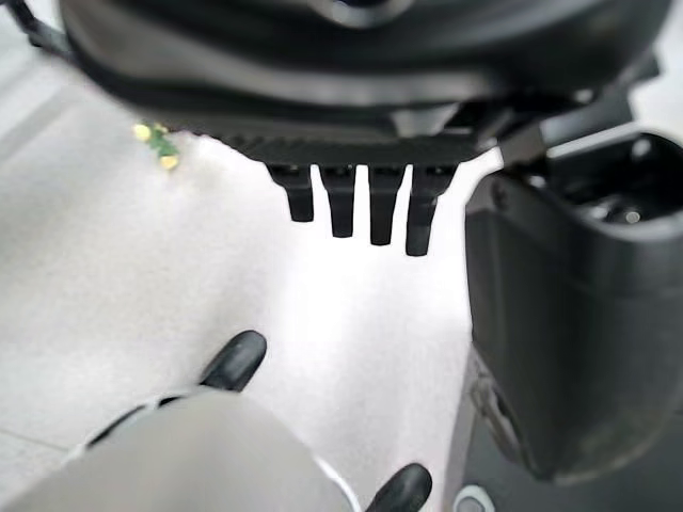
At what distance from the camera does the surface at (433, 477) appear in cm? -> approximately 55.9cm
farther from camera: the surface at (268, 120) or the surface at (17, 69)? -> the surface at (17, 69)
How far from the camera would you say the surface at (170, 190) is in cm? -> approximately 55.4cm
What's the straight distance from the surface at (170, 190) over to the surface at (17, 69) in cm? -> approximately 30.8cm
